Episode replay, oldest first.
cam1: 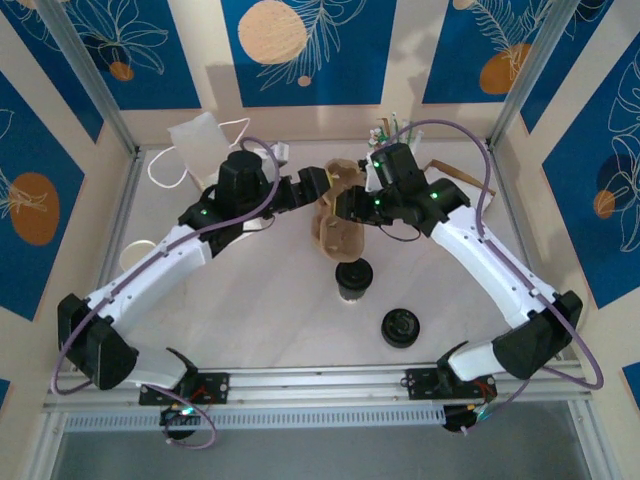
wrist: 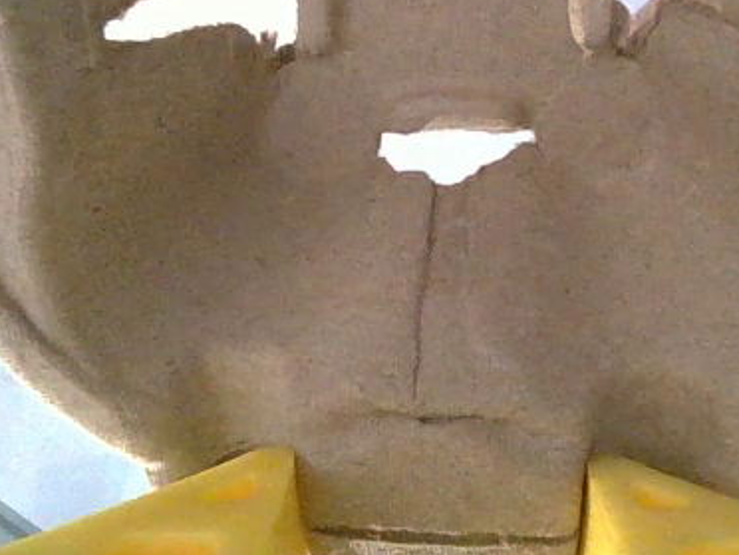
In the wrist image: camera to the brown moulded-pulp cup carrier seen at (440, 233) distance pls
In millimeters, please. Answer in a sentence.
The distance between the lens and the brown moulded-pulp cup carrier seen at (440, 233) is 93 millimetres.
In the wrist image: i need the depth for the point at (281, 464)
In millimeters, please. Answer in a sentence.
The picture puts the point at (281, 464) at a depth of 88 millimetres.
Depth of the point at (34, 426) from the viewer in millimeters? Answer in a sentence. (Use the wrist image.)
The distance between the camera and the point at (34, 426) comes out to 629 millimetres.
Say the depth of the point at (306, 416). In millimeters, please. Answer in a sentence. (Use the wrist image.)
The point at (306, 416) has a depth from the camera of 88 millimetres.
